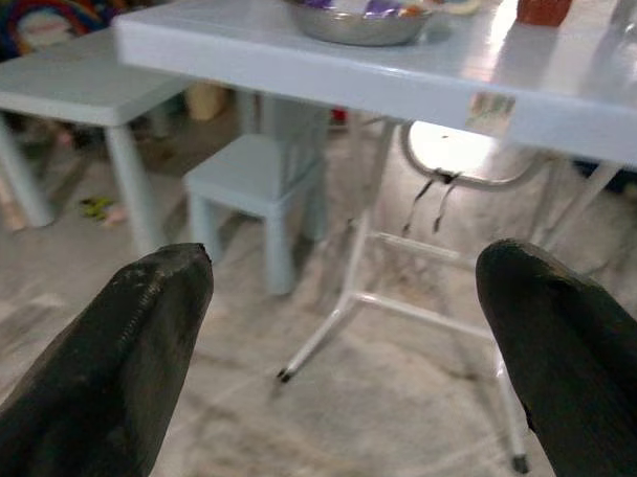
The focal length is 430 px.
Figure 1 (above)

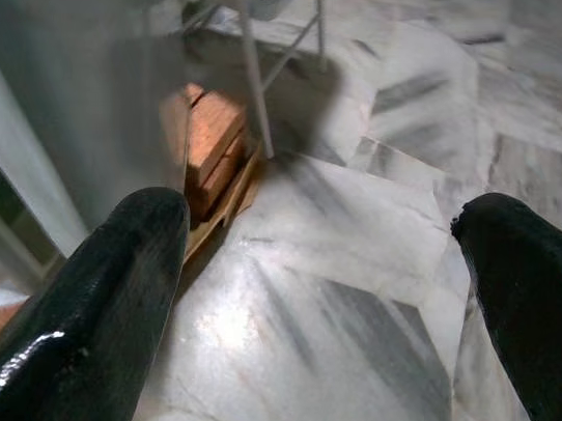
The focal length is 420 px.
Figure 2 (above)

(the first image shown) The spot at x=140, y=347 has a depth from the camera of 6.3 centimetres.
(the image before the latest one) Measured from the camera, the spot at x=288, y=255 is 104.4 centimetres away.
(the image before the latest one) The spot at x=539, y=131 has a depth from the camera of 31.6 centimetres.
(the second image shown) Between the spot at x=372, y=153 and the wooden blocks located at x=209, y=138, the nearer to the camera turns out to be the wooden blocks located at x=209, y=138.
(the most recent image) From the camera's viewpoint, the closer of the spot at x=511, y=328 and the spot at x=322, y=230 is the spot at x=511, y=328.
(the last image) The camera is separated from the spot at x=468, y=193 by 105.0 centimetres.
